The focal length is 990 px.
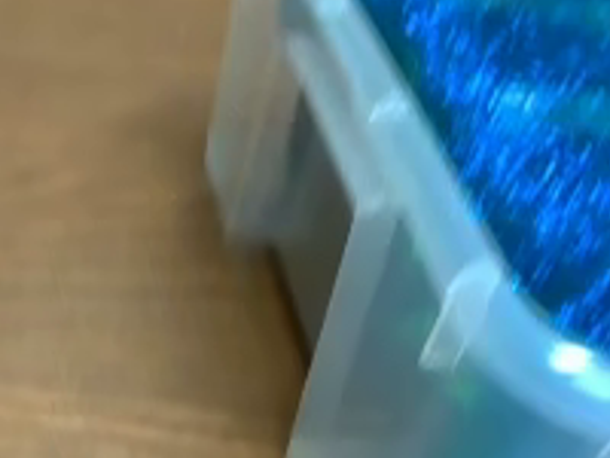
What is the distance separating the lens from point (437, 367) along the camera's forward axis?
21.8 centimetres

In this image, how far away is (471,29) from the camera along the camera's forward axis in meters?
0.309

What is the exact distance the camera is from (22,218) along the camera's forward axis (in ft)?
1.238

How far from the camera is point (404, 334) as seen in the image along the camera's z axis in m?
0.243

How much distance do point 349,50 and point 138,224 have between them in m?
0.154

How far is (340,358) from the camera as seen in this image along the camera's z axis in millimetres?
282

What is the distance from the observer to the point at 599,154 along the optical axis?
297 millimetres

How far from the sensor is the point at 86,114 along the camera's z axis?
0.442 meters

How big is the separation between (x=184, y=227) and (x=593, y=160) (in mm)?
166

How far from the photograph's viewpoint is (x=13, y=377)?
0.318 m

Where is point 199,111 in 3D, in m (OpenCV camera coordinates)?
(-0.051, -0.056, 0.471)

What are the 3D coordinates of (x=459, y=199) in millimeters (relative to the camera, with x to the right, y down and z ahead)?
(30, -6, 224)

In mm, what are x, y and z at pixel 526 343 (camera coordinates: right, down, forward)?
(38, 21, 197)

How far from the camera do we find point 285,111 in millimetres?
359
